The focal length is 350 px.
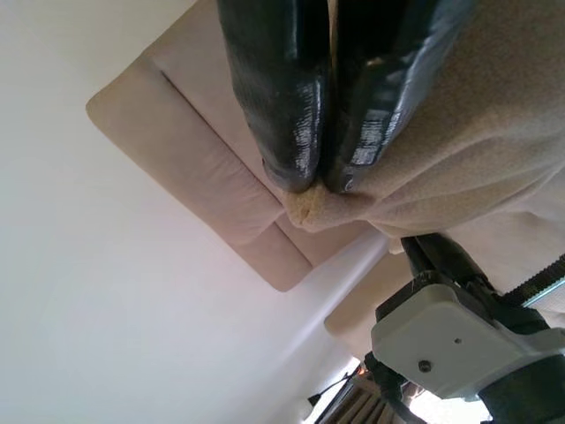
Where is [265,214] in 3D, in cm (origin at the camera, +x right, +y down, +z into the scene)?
(-5.8, -1.7, 102.8)

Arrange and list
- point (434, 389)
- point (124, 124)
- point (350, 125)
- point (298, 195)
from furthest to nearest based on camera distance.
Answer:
point (124, 124), point (434, 389), point (298, 195), point (350, 125)

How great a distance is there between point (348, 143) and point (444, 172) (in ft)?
0.19

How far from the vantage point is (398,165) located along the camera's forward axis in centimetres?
9.5

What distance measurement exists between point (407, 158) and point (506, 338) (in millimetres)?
111

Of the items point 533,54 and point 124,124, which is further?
point 124,124

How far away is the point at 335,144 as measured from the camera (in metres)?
0.07

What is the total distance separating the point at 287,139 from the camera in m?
0.07

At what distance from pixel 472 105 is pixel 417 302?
0.09 m

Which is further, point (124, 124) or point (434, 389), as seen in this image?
point (124, 124)

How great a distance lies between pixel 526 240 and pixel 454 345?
3.361 feet

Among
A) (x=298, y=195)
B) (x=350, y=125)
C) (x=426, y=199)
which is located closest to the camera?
(x=350, y=125)

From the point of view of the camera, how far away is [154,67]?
88.7 centimetres

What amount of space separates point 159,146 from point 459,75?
92.1 centimetres

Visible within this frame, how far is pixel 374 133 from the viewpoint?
0.07m

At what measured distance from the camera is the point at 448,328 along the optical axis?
5.96 inches

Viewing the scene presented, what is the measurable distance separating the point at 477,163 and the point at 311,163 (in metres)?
0.06

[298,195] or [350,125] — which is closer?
[350,125]

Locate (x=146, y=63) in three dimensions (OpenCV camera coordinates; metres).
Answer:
(-0.353, -0.400, 0.898)

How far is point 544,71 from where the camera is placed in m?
0.09

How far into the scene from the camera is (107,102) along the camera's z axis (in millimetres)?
901

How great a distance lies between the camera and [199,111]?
0.92 m

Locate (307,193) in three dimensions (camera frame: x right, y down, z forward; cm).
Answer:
(0.6, -0.7, 9.2)
